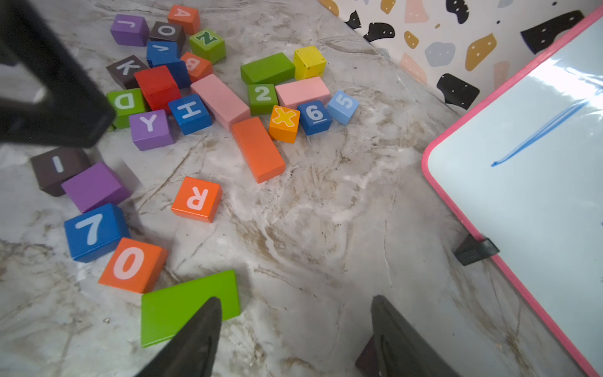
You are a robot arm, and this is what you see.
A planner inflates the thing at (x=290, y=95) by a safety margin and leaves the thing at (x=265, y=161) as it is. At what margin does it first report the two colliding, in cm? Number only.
3.5
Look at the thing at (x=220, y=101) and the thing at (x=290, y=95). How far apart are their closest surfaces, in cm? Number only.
3.5
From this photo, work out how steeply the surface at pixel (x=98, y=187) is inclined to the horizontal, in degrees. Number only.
2
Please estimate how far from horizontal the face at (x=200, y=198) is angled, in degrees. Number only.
0
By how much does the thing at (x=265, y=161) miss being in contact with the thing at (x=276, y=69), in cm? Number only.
4.9
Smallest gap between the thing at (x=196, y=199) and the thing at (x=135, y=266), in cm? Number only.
2.5
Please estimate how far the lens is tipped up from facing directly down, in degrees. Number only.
28
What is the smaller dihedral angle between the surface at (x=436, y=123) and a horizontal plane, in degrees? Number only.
0
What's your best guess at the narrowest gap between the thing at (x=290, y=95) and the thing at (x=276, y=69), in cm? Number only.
1.4
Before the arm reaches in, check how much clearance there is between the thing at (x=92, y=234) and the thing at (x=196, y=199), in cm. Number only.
3.2
